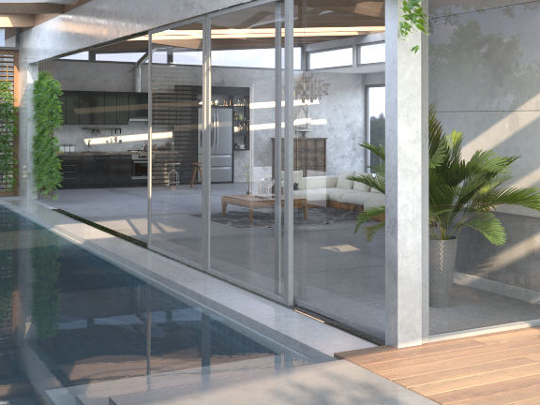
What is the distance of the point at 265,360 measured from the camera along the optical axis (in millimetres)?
5922

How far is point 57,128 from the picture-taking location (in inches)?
778

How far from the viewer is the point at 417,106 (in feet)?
19.0

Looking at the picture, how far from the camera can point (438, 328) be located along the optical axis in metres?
6.11

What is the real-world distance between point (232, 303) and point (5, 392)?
2.56 metres

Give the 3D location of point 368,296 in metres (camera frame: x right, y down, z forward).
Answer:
(0.75, 0.71, 6.34)

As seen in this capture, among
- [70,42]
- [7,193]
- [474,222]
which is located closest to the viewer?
[474,222]

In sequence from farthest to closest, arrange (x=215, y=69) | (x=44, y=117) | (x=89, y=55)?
(x=89, y=55), (x=44, y=117), (x=215, y=69)

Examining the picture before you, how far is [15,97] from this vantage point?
1765 cm

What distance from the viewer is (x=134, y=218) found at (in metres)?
13.7

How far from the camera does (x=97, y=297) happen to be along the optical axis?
7976 millimetres

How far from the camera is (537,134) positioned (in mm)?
6430

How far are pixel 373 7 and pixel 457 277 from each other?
2103 millimetres

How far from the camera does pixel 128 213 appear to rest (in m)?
14.5

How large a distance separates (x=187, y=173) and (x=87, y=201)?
7.86 meters

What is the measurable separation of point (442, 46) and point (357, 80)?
2.37 ft

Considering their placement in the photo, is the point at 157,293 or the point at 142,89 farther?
the point at 142,89

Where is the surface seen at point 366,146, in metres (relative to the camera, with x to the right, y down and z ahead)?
(0.73, -0.42, 6.27)

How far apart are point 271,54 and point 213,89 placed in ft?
4.39

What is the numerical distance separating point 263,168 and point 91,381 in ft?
9.21

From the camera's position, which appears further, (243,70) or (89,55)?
(89,55)

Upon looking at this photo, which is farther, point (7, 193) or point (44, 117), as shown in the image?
point (7, 193)

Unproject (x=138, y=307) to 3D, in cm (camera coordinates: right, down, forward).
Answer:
(-118, 93, 758)
